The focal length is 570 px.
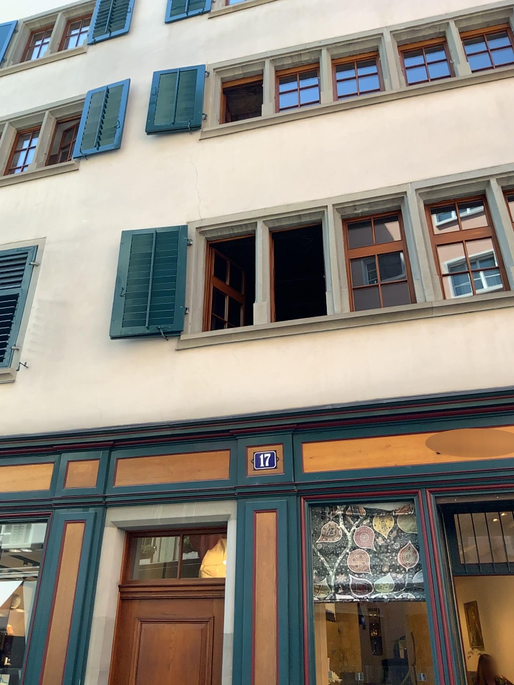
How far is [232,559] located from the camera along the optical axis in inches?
180

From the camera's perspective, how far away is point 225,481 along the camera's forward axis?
4852 mm

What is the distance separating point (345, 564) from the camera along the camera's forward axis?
4430mm

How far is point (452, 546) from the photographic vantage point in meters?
4.20

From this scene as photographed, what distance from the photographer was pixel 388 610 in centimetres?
424

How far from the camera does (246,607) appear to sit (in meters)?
4.35

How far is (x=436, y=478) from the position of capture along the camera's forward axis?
4.39 meters

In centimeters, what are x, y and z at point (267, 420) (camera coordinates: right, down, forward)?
(8, 68, 488)

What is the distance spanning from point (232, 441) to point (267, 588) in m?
1.21

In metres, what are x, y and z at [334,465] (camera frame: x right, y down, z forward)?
(0.62, 1.02, 4.65)

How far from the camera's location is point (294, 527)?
179 inches

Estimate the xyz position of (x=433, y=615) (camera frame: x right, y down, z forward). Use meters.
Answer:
(1.22, 1.92, 3.99)

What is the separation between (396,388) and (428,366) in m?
0.32

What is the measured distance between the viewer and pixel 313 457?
4727 mm
